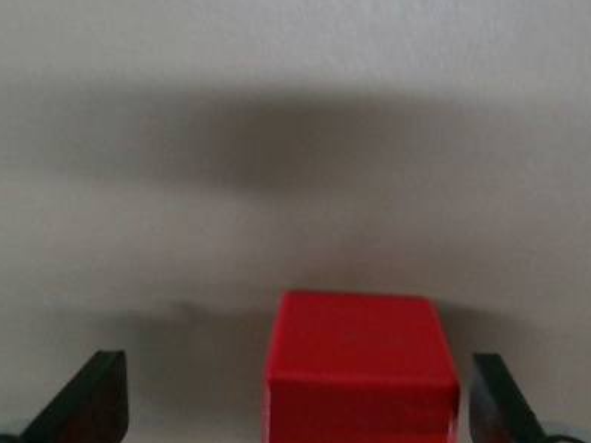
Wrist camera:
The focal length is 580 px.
### Does the small matte deep red cube at (361,397) lie on the left-hand or right-hand side of the gripper?
[1] right
[2] left
[1] right

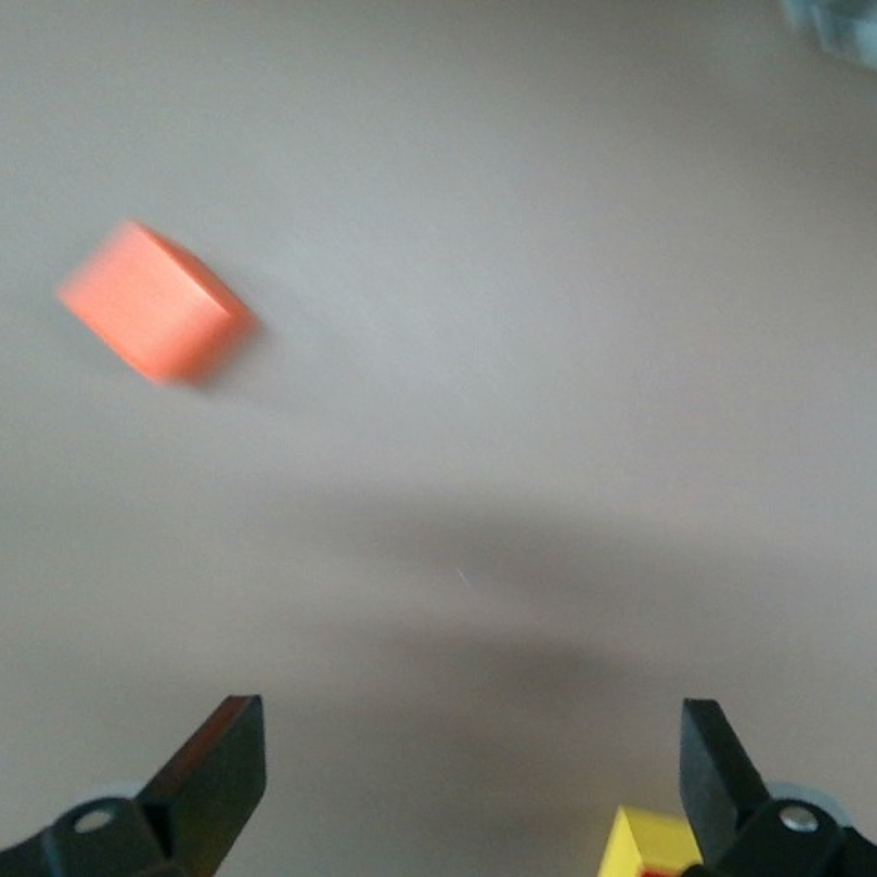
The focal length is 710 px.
### Does the yellow block at (647,846) lie on the left-hand or right-hand side of the gripper?
[1] left
[2] right
[2] right

